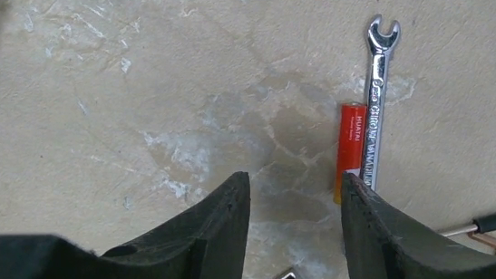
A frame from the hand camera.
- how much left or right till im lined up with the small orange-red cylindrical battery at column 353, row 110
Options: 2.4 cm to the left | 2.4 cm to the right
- 2.4 cm to the right
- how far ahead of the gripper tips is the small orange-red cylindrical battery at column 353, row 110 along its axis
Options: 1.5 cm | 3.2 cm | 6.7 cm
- 3.2 cm
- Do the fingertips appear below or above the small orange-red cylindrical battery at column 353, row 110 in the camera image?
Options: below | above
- below
